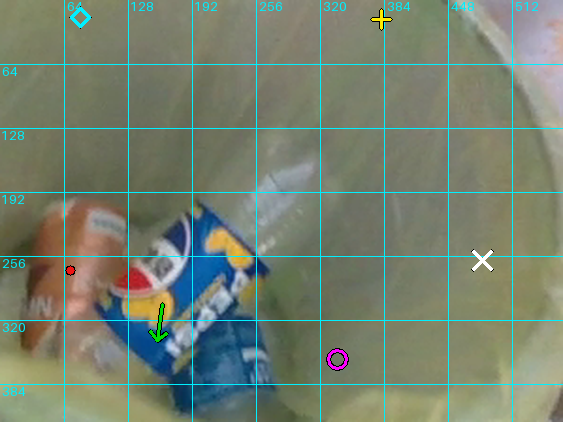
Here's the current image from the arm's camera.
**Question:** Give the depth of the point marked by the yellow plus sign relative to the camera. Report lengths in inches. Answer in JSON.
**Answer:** {"estimate_in": 13.9}

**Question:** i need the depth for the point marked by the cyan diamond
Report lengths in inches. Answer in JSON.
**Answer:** {"estimate_in": 13.8}

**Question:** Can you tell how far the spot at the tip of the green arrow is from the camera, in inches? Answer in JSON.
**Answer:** {"estimate_in": 14.8}

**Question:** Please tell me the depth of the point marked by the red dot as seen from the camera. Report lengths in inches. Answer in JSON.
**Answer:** {"estimate_in": 17.2}

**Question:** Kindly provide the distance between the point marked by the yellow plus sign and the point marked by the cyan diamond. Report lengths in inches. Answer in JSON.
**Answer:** {"estimate_in": 5.7}

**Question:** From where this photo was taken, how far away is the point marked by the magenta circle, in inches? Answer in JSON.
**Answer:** {"estimate_in": 16.6}

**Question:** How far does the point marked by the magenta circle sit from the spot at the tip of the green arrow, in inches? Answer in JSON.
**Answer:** {"estimate_in": 4.1}

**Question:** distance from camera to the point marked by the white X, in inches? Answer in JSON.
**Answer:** {"estimate_in": 12.4}

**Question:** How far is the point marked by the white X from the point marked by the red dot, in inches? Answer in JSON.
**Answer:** {"estimate_in": 9.5}

